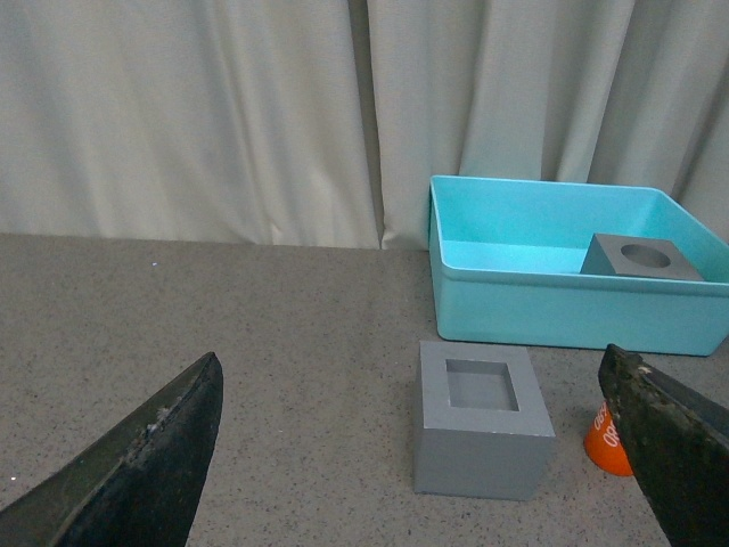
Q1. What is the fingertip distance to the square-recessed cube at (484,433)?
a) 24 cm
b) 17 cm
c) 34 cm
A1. a

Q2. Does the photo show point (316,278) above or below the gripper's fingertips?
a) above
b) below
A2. a

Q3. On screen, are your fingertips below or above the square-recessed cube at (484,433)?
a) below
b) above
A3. b

